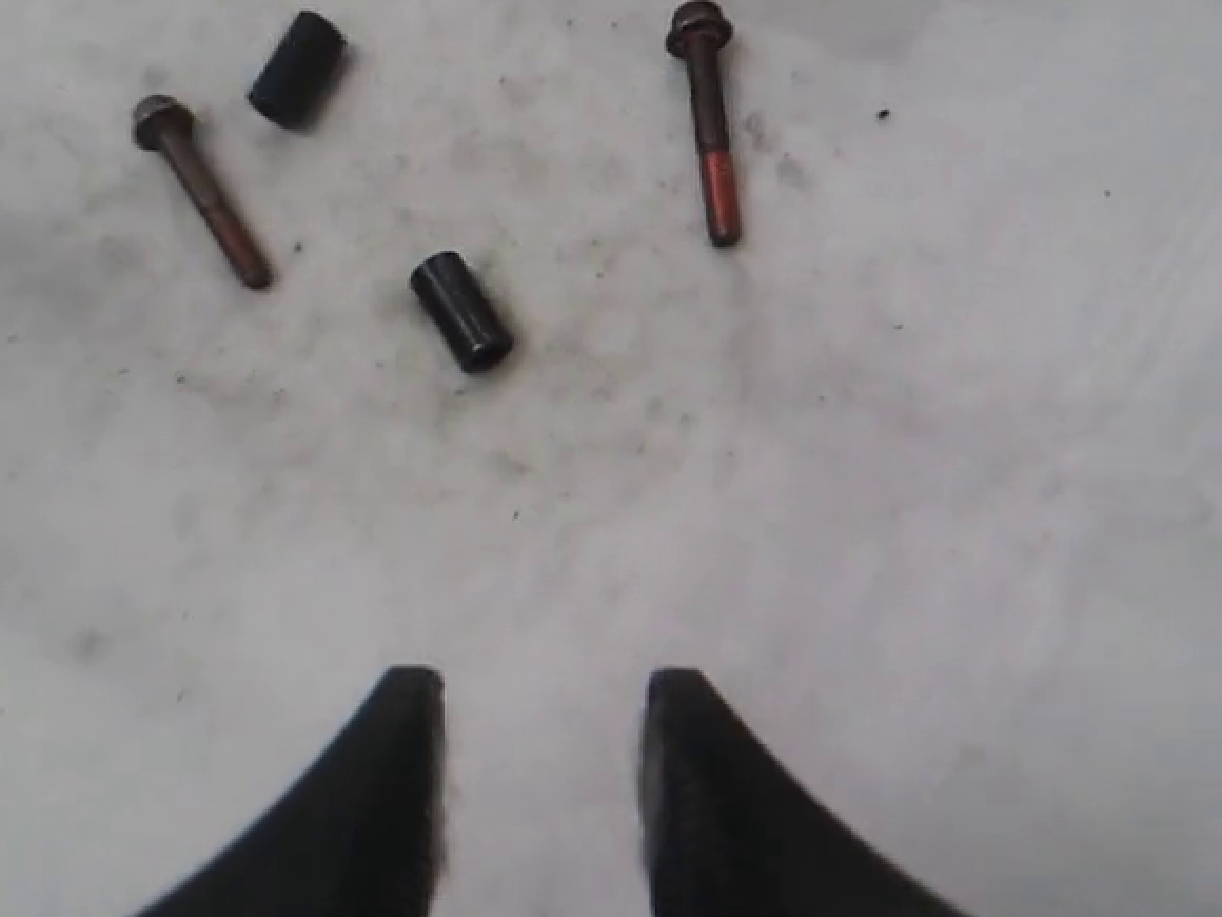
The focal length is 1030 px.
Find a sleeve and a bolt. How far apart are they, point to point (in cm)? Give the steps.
Sleeve: at (460, 310), depth ≈ 30.2 cm
Bolt: at (711, 123), depth ≈ 30.9 cm
Offset in the image plane ≈ 9.3 cm
Depth offset = 30.9 - 30.2 = 0.7 cm
Total distance = √(offset in the image plane² + depth offset²) = √(9.3² + 0.7²) = 9.3 cm
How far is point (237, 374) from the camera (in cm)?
32.6
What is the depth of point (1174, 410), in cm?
27.6
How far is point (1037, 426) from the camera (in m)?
0.281
